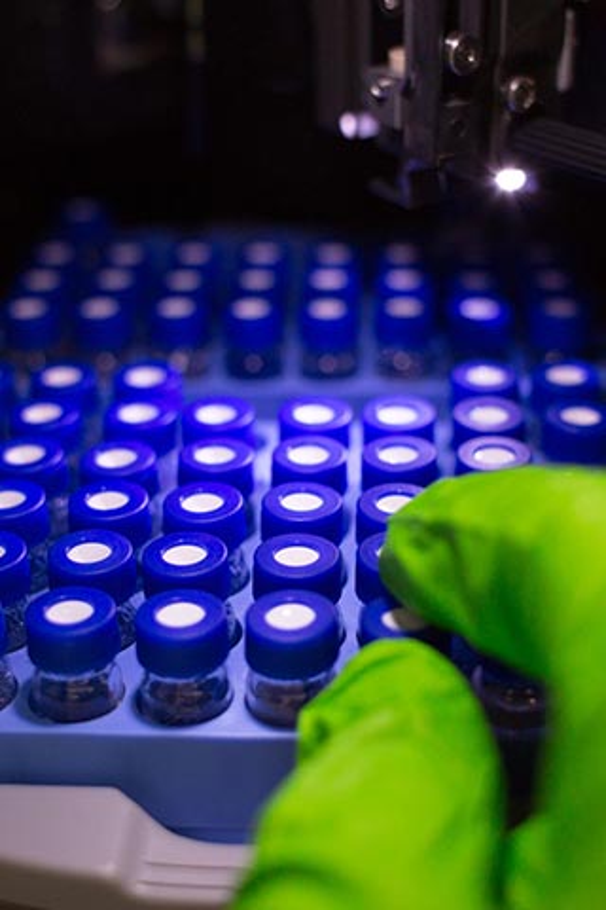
The picture puts the vial blue cap at (292, 636) at a depth of 213 mm.
The real width of the vial blue cap at (292, 636) is roughly 12 mm.
Between the vial blue cap at (292, 636) and the clear glass vial at (72, 655), the distance is 27 mm.
Measured across, the clear glass vial at (72, 655) comes to 11 mm.
